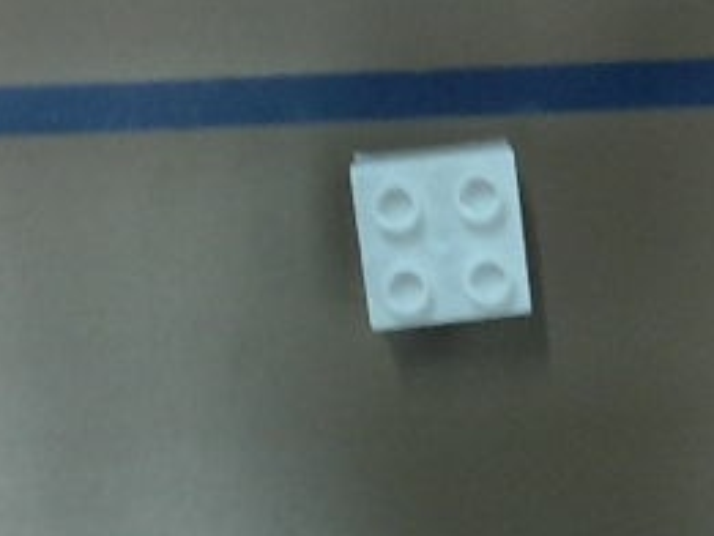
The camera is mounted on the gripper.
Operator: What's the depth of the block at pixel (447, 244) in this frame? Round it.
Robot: The block at pixel (447, 244) sits about 24 centimeters away.
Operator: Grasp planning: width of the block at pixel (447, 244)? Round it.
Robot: Around 3 centimeters, I'd say.
